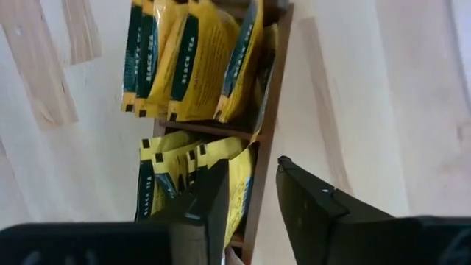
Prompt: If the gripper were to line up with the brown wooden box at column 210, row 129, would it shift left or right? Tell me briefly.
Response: Easy: left.

